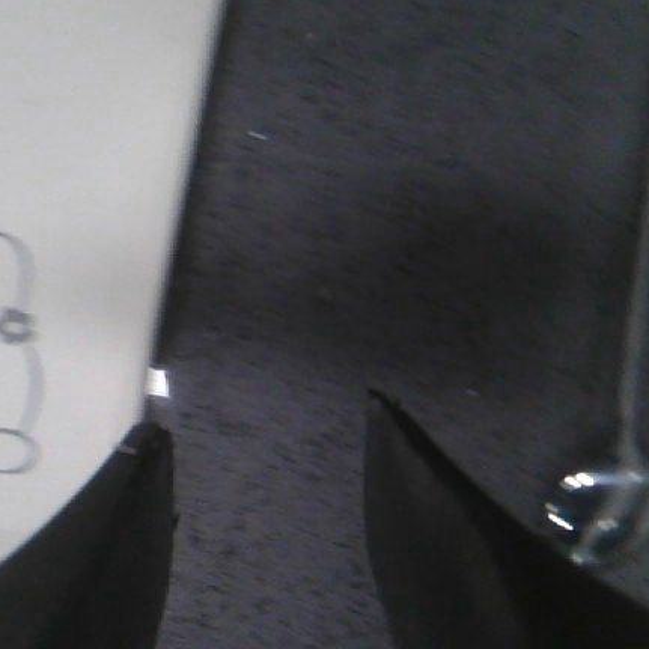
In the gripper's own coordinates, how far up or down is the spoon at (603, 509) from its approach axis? down: 3.3 inches
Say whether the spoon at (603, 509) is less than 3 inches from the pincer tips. no
